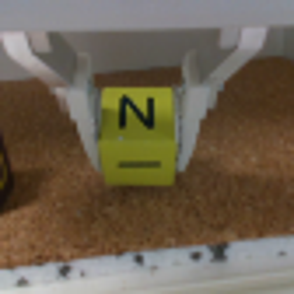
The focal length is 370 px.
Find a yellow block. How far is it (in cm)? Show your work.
Position in the image: (138, 145)
Endpoints: (103, 136), (173, 136)
Apparent span = 173 - 103 = 70 px
True span ≈ 3.1 cm
Depth = focal length · true span / apparent span = 370 · 3.1 / 70 = 16.4 cm
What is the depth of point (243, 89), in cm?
32.0
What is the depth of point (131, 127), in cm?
16.6
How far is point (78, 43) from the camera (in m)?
0.381
